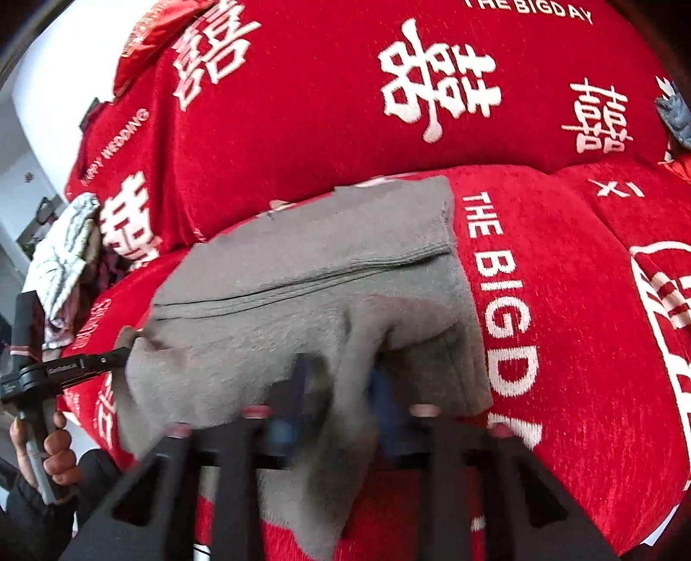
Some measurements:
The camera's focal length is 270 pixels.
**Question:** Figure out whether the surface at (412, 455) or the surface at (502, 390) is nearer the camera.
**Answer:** surface at (412, 455)

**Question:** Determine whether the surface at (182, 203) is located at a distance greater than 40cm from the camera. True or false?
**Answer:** true

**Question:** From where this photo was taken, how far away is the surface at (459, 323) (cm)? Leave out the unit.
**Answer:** 14.1

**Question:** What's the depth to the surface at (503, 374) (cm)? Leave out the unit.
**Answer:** 12.7

